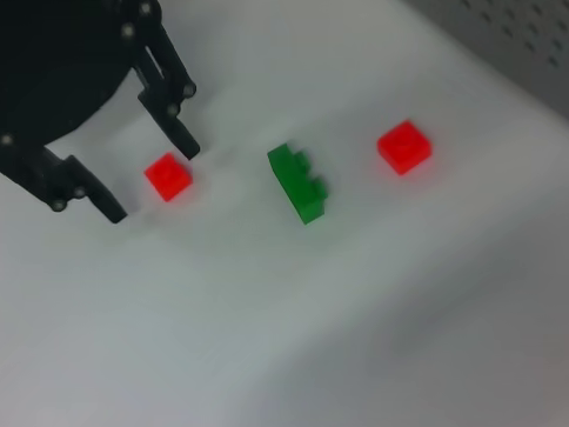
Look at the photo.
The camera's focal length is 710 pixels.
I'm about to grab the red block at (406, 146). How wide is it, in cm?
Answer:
1.8 cm
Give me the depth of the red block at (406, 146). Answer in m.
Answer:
0.293 m
